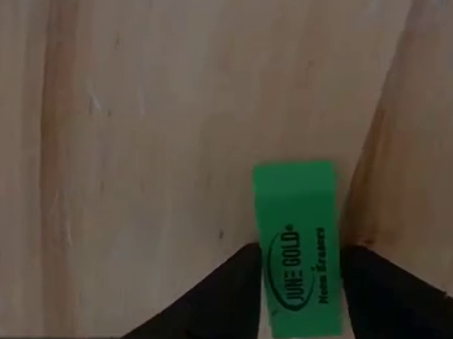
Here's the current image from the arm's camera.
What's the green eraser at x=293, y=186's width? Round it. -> 2 cm
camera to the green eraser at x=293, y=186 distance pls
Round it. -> 10 cm
